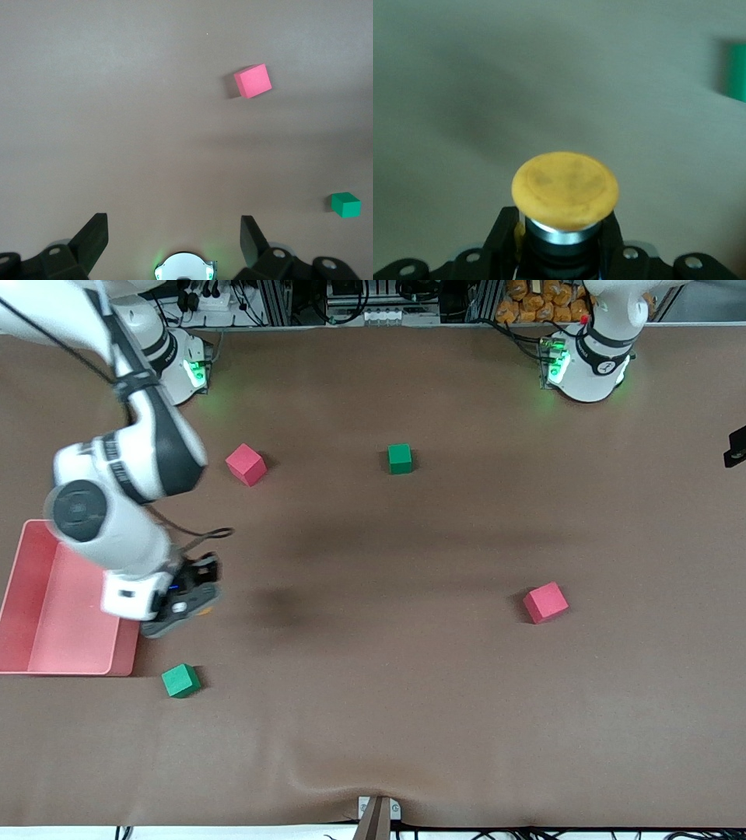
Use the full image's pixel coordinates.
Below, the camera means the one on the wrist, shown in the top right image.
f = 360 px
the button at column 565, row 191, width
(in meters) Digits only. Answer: 0.040
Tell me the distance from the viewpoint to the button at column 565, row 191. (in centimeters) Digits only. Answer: 13.0
